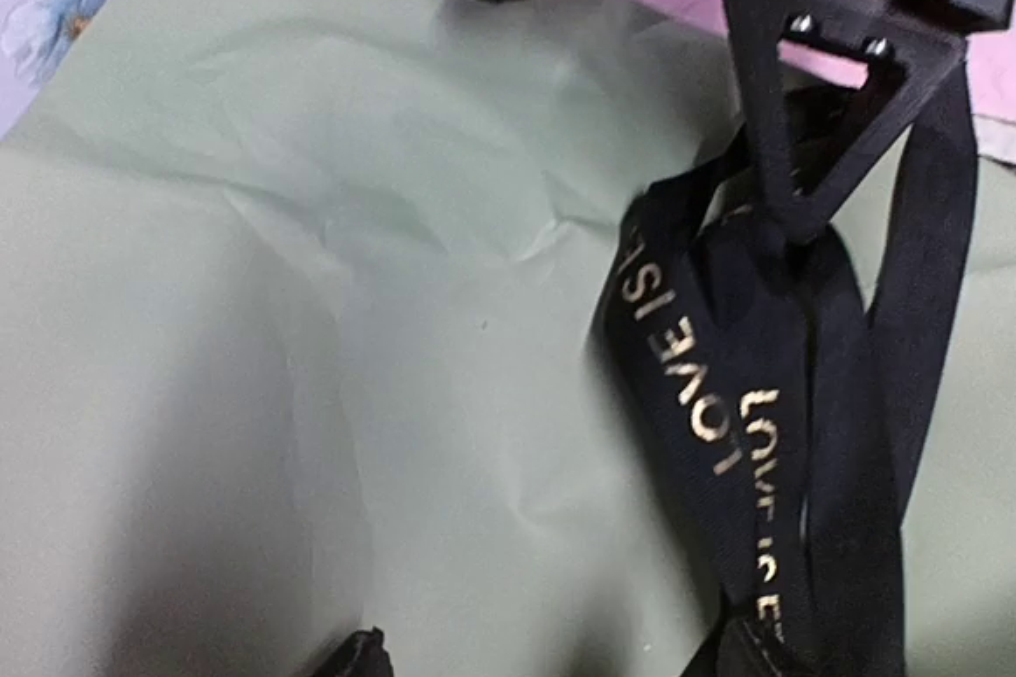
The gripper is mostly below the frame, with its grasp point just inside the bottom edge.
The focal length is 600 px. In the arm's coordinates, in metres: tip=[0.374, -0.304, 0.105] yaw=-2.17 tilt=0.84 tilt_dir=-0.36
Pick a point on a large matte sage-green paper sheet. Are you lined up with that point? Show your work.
Large matte sage-green paper sheet: at (317, 189)
Spot straight below the gripper: (602, 635)
Error right in the picture ~ -0.061 m
Error up in the picture ~ 0.106 m
Picture right, in the arm's axes = (cos(yaw), sin(yaw)) = (cos(-2.17), sin(-2.17)) = (-0.564, -0.826)
Picture up, in the arm's axes = (-sin(yaw), cos(yaw)) = (0.826, -0.564)
Move = error right * picture right + error up * picture up = -0.061 * (-0.564, -0.826) + 0.106 * (0.826, -0.564) = (0.122, -0.009) m
Target = tip + move = (0.374, -0.304) + (0.122, -0.009) = (0.496, -0.313) m
Length of the move = sqrt(0.122**2 + (-0.009)**2) = 0.122 m
Lined up (within 0.02 m)? 0.122 >= 0.02, so no
